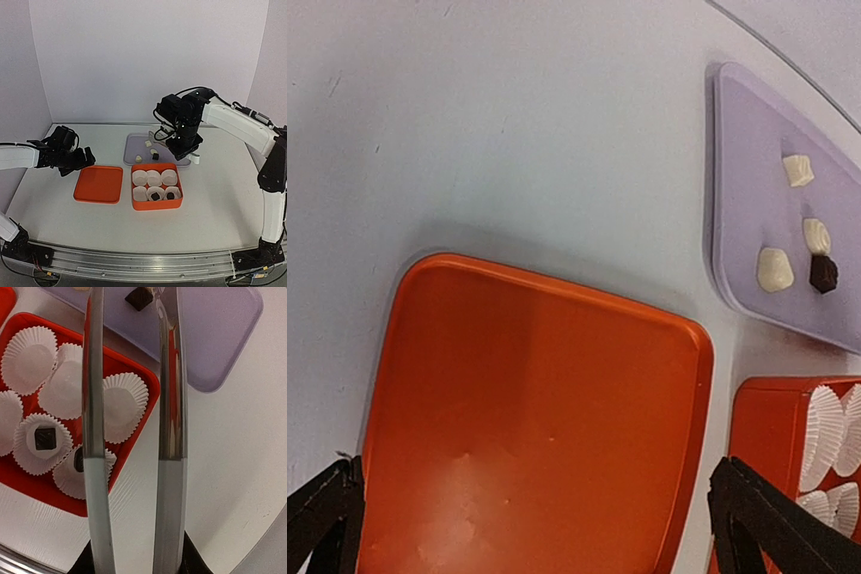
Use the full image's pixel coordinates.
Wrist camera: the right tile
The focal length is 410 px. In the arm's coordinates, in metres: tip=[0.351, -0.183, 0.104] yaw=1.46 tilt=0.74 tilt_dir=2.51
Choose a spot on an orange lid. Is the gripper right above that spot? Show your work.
Orange lid: at (525, 419)
Spot straight below the gripper: (452, 427)
Offset right in the image ≈ 0.036 m
Offset up in the image ≈ 0.003 m
Image right, in the arm's axes = (cos(yaw), sin(yaw)) = (cos(1.46), sin(1.46)) = (0.111, 0.994)
Image up, in the arm's axes = (-sin(yaw), cos(yaw)) = (-0.994, 0.111)
Move = offset right · image right + offset up · image up = 0.036 · (0.111, 0.994) + 0.003 · (-0.994, 0.111) = (0.001, 0.036) m
New position = tip + move = (0.351, -0.183) + (0.001, 0.036) = (0.352, -0.147) m
Distance to move = √(0.001² + 0.036²) = 0.036 m
Lined up (within 0.02 m)? 0.036 ≥ 0.02, so no
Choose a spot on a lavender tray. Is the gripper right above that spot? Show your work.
Lavender tray: at (741, 144)
Spot straight below the gripper: (452, 427)
Offset right in the image ≈ 0.215 m
Offset up in the image ≈ 0.196 m
Image right, in the arm's axes = (cos(yaw), sin(yaw)) = (cos(1.46), sin(1.46)) = (0.111, 0.994)
Image up, in the arm's axes = (-sin(yaw), cos(yaw)) = (-0.994, 0.111)
Move = offset right · image right + offset up · image up = 0.215 · (0.111, 0.994) + 0.196 · (-0.994, 0.111) = (-0.171, 0.235) m
New position = tip + move = (0.351, -0.183) + (-0.171, 0.235) = (0.180, 0.052) m
Distance to move = √((-0.171)² + 0.235²) = 0.291 m
Lined up (within 0.02 m)? 0.291 ≥ 0.02, so no
